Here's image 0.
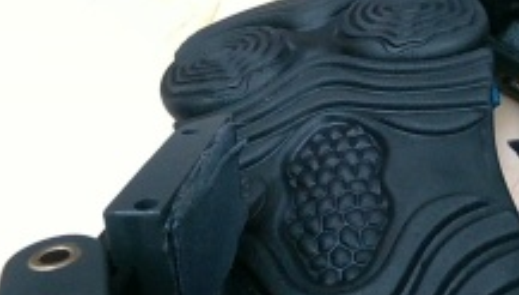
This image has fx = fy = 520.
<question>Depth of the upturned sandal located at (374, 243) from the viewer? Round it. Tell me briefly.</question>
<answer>10 cm, roughly.</answer>
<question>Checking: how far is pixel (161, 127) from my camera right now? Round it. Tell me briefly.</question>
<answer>Looks like 21 cm.</answer>
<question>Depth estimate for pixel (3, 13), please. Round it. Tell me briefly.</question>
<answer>Approximately 25 cm.</answer>
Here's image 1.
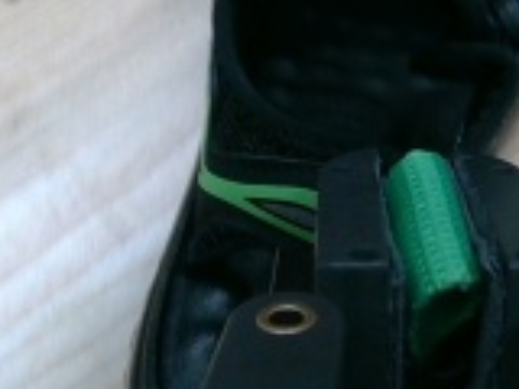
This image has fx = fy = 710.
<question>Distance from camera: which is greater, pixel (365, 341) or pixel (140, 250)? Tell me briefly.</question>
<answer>The farther one is pixel (140, 250).</answer>
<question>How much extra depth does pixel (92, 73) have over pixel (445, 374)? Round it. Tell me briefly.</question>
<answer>Close to 12 cm.</answer>
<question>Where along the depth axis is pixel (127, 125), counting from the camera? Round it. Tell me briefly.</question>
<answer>The camera is 21 cm from pixel (127, 125).</answer>
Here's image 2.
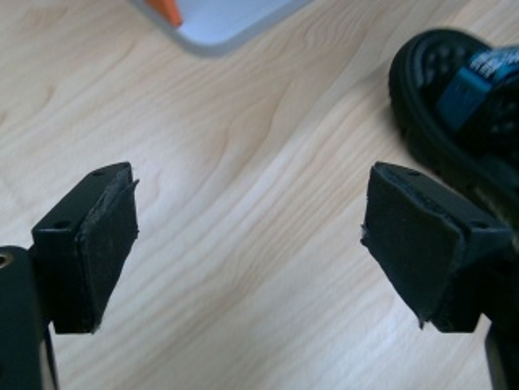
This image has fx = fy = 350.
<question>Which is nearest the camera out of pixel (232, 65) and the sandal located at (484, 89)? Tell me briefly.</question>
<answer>The sandal located at (484, 89) is closer to the camera.</answer>
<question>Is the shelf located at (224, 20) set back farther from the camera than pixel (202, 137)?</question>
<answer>yes</answer>
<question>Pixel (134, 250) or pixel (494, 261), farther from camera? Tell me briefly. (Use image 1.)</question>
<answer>Probably pixel (134, 250).</answer>
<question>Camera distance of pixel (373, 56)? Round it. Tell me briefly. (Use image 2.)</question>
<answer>The depth is 26 cm.</answer>
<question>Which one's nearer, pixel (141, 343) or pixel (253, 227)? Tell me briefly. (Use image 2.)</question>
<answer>pixel (141, 343)</answer>
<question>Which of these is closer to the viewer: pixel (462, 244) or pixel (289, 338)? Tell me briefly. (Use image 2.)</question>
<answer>Pixel (462, 244) is closer to the camera.</answer>
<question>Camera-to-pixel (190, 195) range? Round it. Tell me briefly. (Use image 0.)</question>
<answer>Close to 8 cm.</answer>
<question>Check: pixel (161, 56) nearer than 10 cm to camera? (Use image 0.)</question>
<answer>no</answer>
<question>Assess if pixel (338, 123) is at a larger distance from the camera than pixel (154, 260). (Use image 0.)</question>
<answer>yes</answer>
